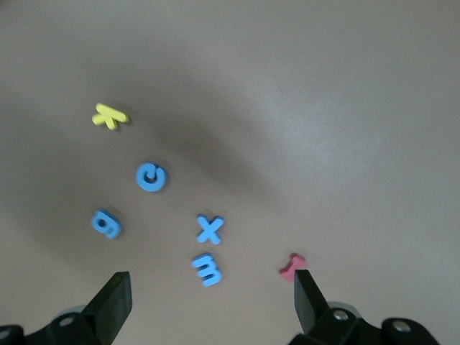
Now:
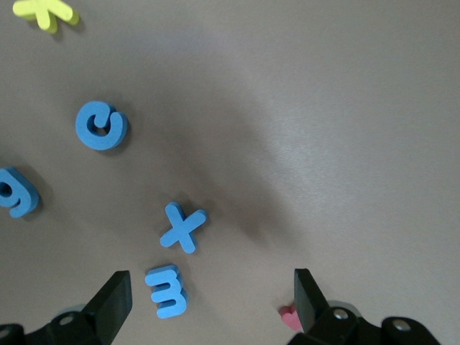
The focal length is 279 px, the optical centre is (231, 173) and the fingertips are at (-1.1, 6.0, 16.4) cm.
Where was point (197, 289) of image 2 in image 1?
[226, 265]
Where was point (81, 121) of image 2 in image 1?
[139, 176]
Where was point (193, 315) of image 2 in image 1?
[226, 281]
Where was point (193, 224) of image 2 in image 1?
[216, 226]
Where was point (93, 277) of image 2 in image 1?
[160, 267]
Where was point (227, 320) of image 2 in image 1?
[248, 282]
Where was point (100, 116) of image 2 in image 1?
[150, 171]
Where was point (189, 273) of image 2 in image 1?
[219, 256]
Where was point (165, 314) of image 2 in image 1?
[208, 283]
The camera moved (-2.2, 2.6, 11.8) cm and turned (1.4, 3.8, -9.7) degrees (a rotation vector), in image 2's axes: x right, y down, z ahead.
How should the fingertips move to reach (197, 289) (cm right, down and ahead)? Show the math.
Match in image 1: (226, 265)
Lens distortion: small
Corrected for the turn = (226, 265) rotated by (-1.4, -3.8, 9.7) degrees = (191, 269)
Disparity in y = 269 - 289 = -20 px
Pixels from centre = 269 - 173 = 96 px
Depth = (focal length * move down - pixels from centre * move ahead) / disparity = (279 * 2.6 - 96 * 11.8) / (-20) = (725.4 - 1132.8) / (-20) = -407.4 / (-20) = 20.4 cm
Right of the camera = (x - centre x) * depth / focal length = (197 - 231) * 20.4 / 279 = -2.5 cm
Down from the camera = (y - centre y) * depth / focal length = (289 - 173) * 20.4 / 279 = 8.5 cm
Offset = (right, down, depth) - fingertips = (-2.5, 8.5, 20.4) - (-1.1, 6.0, 16.4) = (-1.4, 2.5, 4.0) cm
Between the fingers? no
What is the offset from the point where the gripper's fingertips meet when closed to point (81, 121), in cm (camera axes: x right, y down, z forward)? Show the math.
Match in image 1: (139, 176)
Lens distortion: small
Corrected for the turn = (139, 176) rotated by (-1.4, -3.8, 9.7) degrees = (118, 165)
Disparity in y = 165 - 121 = 44 px
Pixels from centre = 165 - 173 = -8 px
Depth = (focal length * move down - pixels from centre * move ahead) / disparity = (279 * 2.6 - (-8) * 11.8) / 44 = (725.4 - (-94.4)) / 44 = 819.8 / 44 = 18.6 cm
Right of the camera = (x - centre x) * depth / focal length = (81 - 231) * 18.6 / 279 = -10.0 cm
Down from the camera = (y - centre y) * depth / focal length = (121 - 173) * 18.6 / 279 = -3.5 cm
Offset = (right, down, depth) - fingertips = (-10.0, -3.5, 18.6) - (-1.1, 6.0, 16.4) = (-8.9, -9.5, 2.2) cm
Between the fingers? no
